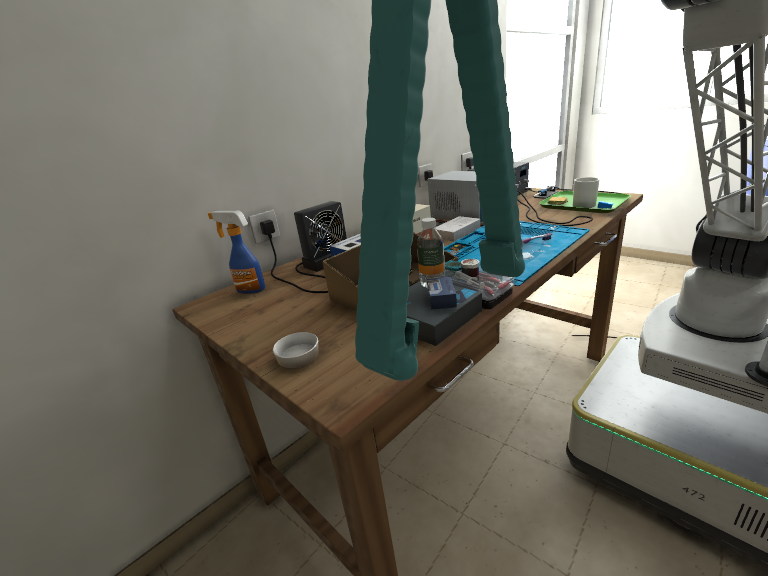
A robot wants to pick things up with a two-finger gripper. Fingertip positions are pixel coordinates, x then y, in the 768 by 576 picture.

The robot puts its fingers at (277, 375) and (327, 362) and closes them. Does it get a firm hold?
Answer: No

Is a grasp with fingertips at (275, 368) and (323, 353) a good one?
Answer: Yes

